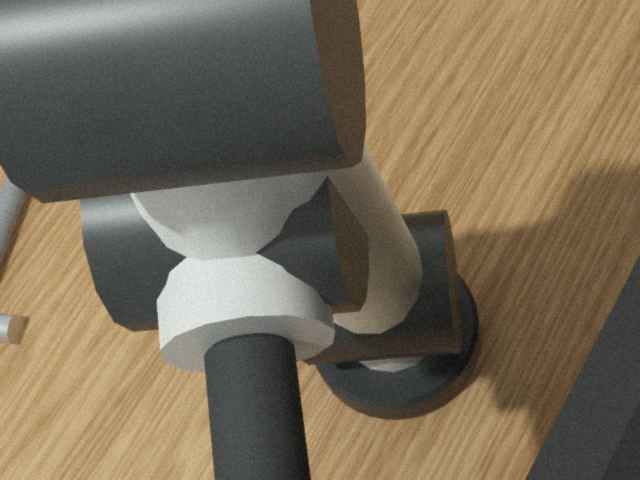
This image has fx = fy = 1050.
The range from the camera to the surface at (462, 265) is 0.91 m.
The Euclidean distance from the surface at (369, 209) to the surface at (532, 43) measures 0.52 m.
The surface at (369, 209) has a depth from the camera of 0.54 m.
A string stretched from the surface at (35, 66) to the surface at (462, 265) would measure 0.62 m.
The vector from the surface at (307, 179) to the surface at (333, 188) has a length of 0.03 m.
